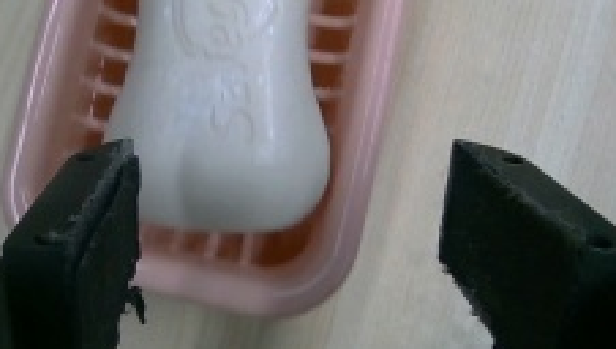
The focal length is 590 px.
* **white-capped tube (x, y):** Not in this picture.
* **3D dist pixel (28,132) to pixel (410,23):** 109 mm.
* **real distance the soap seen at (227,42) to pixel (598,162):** 113 mm.
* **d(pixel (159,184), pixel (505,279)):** 69 mm.
